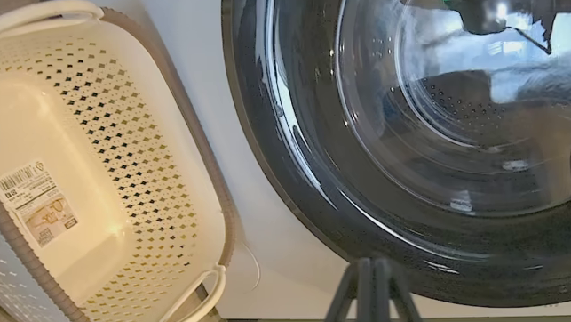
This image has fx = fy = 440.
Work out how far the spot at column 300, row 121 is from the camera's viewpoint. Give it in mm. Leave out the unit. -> 444
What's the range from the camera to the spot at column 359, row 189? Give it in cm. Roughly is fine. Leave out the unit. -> 45
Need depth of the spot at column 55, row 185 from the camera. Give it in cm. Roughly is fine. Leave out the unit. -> 53
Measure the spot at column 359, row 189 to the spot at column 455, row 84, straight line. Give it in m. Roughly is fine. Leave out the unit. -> 0.14
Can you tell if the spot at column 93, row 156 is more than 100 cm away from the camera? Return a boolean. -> false
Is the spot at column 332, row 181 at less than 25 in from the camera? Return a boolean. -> true
